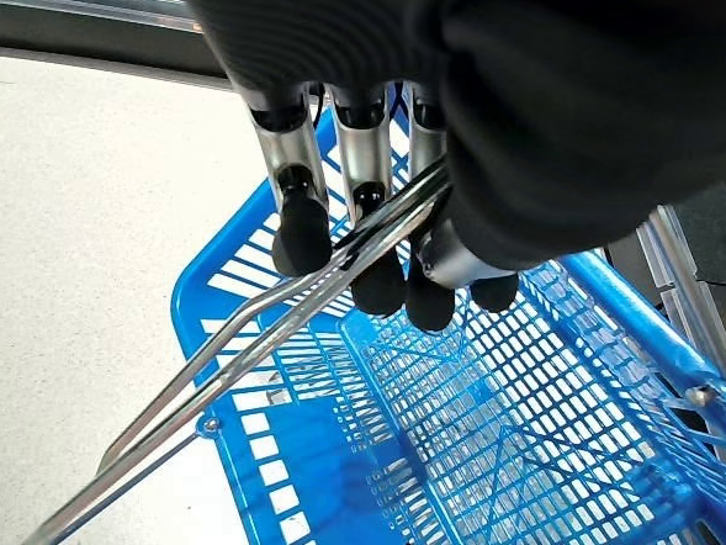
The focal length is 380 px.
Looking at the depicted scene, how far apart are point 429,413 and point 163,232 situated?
0.425 metres

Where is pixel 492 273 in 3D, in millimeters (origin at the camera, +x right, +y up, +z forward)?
(31, 0, 93)

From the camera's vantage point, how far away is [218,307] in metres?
0.308

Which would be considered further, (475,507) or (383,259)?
(475,507)

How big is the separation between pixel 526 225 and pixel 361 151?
2.70 inches

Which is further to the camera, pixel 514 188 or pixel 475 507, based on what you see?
pixel 475 507

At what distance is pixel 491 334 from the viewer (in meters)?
0.392

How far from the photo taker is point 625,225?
0.064 meters

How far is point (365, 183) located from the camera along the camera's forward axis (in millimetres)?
130

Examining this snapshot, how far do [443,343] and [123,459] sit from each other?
327mm

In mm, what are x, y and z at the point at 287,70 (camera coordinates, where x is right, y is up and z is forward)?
(-14, 37, 75)

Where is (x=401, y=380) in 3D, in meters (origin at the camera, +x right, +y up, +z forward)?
(0.041, -0.117, 0.409)

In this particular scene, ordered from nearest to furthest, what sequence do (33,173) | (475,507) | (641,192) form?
(641,192) → (475,507) → (33,173)

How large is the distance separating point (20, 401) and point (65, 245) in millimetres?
193

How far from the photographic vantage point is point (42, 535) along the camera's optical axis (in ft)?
0.518

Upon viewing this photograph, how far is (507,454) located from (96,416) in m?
0.433

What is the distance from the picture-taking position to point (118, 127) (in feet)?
1.986

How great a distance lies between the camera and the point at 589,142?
53 mm

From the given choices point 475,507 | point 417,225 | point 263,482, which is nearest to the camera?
point 417,225

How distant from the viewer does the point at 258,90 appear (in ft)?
0.281

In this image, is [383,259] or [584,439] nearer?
[383,259]

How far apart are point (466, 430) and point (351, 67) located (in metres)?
0.371

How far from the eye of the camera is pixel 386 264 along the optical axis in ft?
0.397
